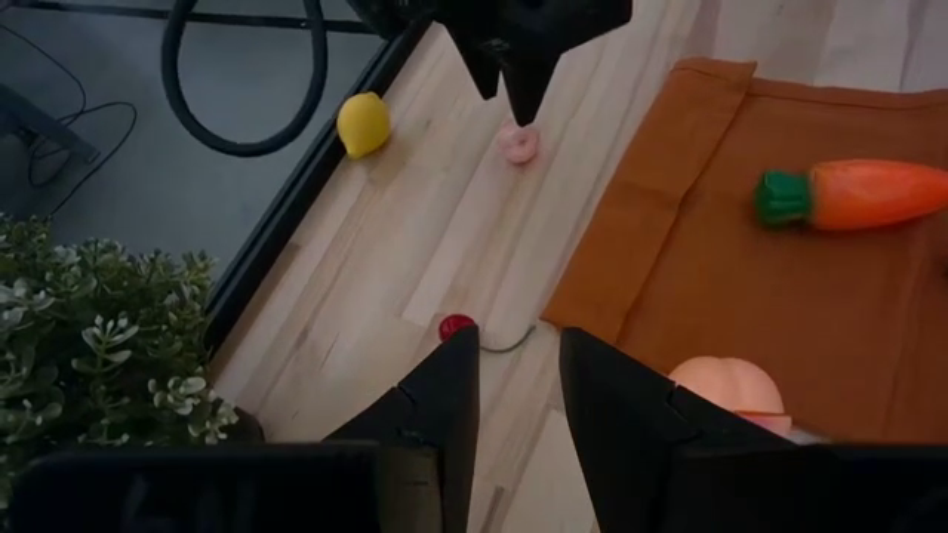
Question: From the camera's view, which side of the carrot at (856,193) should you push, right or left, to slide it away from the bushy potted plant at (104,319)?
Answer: left

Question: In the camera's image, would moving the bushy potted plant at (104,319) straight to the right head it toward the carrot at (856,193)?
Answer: yes

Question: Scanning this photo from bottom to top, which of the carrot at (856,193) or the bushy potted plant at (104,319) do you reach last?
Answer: the carrot

